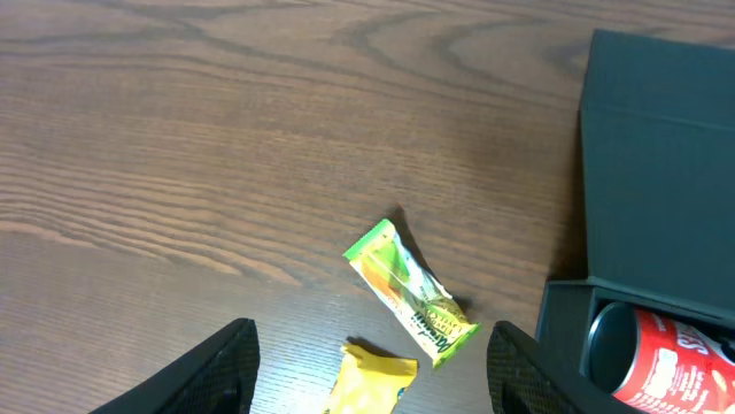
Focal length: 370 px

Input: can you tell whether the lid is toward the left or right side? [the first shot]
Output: right
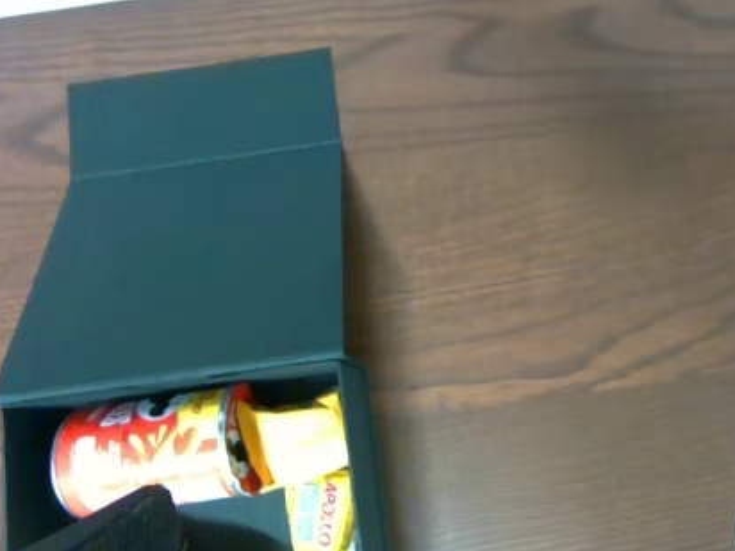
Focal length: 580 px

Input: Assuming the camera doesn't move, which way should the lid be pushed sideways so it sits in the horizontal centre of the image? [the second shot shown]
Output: right
